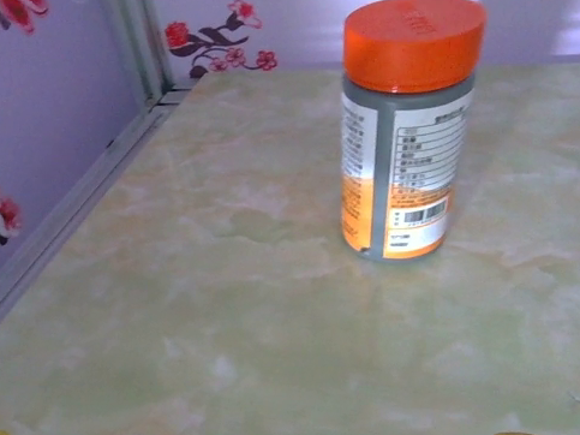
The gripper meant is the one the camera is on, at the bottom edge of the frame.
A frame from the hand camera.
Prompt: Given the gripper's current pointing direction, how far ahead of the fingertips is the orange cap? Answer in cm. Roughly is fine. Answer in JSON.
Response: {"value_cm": 12}

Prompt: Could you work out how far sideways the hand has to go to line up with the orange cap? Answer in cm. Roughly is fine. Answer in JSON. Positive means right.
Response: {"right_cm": 6}

